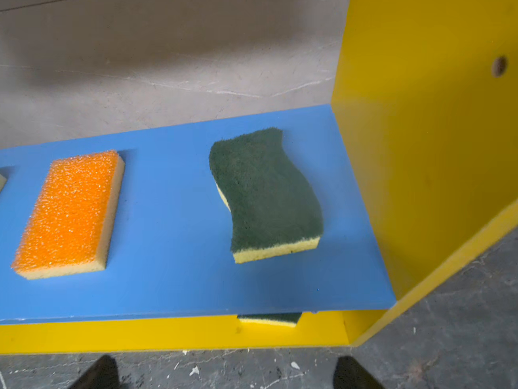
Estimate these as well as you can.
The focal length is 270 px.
jaw alignment to the dark green sponge at (265, 190):
right by 3.3 cm, up by 0.9 cm
the orange sponge at (67, 231) separation from fingertips:
18.8 cm
the blue board at (173, 273) side relative to gripper (left/right):
left
remaining TCP advance to the dark green sponge at (265, 190):
13.4 cm
